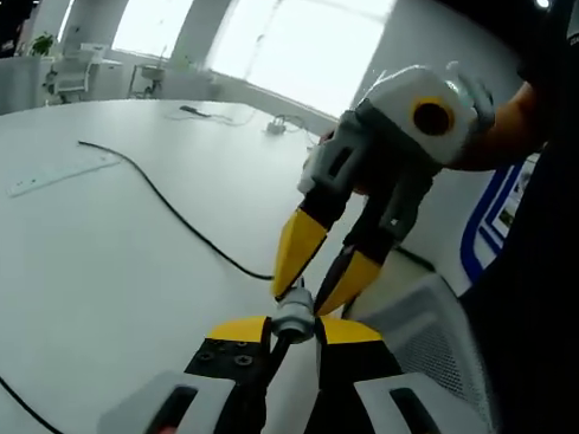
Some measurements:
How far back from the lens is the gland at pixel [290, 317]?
0.118 meters

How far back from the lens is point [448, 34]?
1.606 meters

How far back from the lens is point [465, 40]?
1.551 meters

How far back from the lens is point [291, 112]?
2.502 meters

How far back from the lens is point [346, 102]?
2.321 meters

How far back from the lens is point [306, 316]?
0.119 meters

